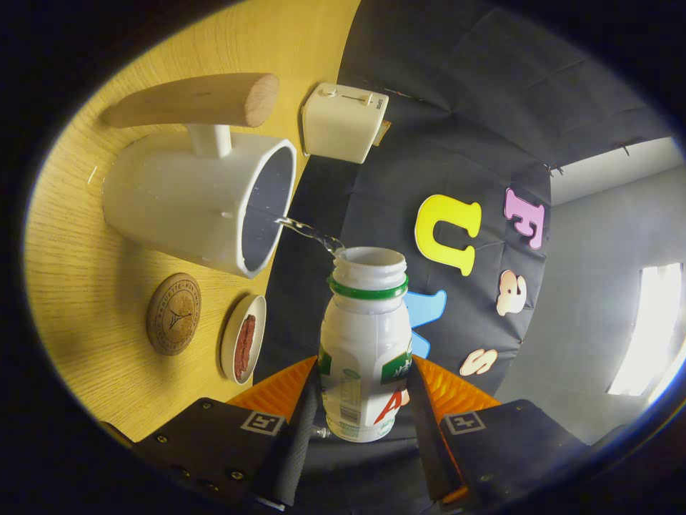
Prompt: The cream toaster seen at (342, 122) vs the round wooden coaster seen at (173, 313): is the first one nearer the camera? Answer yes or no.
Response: No.

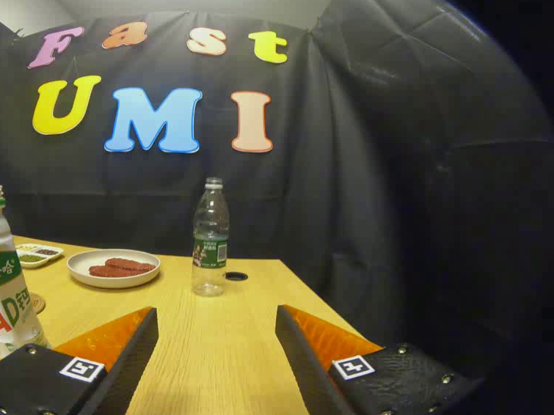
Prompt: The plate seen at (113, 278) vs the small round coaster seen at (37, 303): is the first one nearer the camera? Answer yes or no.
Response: No.

